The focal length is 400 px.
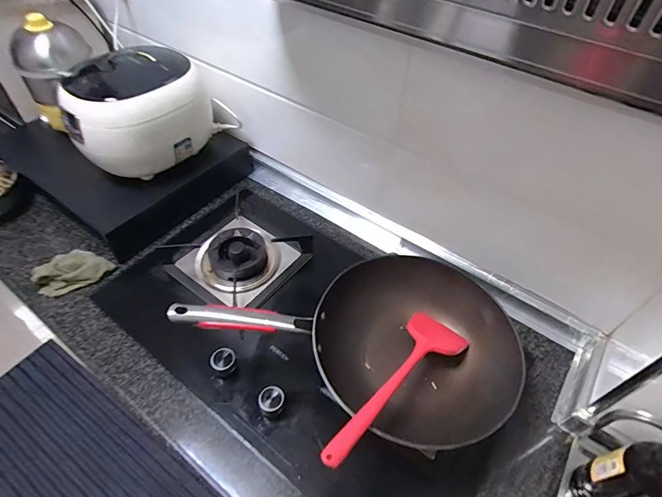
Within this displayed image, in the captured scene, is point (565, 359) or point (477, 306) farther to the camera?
point (565, 359)

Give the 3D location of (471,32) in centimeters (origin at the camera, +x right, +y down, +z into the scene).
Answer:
(37.1, -57.0, 104.7)

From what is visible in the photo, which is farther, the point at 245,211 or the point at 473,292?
the point at 245,211

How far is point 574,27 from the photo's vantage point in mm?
586

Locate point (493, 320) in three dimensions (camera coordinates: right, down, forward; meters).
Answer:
(0.267, 0.118, 0.652)

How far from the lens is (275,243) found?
32.64 inches

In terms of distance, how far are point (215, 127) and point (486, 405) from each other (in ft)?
2.530

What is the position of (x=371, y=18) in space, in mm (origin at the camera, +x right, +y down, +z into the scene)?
(96, -549, 945)

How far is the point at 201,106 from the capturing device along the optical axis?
2.718 ft

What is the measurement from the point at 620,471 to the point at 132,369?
743mm

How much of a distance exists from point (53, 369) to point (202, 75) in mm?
1353

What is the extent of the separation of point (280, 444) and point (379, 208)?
1.966 ft

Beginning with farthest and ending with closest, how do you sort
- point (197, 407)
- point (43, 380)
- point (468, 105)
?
point (43, 380)
point (468, 105)
point (197, 407)

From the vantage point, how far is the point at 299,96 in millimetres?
958

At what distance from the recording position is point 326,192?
102.1 centimetres

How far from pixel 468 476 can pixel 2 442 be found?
1709 millimetres

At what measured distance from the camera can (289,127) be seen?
38.92 inches

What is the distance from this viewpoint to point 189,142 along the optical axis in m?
0.842

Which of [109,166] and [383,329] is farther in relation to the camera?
[109,166]

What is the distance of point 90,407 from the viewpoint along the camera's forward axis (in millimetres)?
1548

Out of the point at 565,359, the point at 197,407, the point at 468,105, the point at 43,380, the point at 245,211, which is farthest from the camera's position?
the point at 43,380

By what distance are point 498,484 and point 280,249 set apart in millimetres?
557

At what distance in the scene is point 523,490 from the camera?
0.599 m
